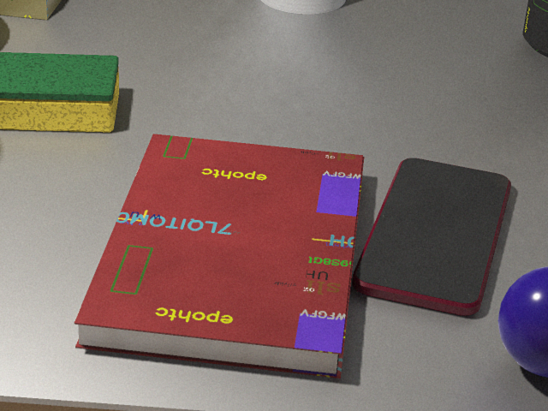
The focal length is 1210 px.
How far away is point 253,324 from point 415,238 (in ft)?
0.447

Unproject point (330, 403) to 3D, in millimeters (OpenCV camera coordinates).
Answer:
(28, 98, 598)

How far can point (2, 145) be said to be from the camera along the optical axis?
31.27 inches

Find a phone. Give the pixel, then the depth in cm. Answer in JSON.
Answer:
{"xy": [434, 237], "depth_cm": 71.3}

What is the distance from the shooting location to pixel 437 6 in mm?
1029

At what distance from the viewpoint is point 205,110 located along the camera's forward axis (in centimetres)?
84.9

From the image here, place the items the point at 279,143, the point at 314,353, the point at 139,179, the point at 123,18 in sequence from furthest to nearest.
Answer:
the point at 123,18
the point at 279,143
the point at 139,179
the point at 314,353

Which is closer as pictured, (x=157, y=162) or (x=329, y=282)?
(x=329, y=282)

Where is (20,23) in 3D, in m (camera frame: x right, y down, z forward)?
(-0.201, -0.144, 0.957)

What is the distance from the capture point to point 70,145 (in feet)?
2.623

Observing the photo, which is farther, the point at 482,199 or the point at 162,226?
the point at 482,199

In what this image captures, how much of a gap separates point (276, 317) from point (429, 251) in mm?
120

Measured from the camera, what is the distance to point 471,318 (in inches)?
26.09

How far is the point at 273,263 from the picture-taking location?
0.668 m

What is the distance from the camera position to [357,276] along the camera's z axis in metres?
0.676

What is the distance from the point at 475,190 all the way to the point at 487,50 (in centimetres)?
23.1

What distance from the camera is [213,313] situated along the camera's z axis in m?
0.627

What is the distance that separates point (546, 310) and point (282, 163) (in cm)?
22.7
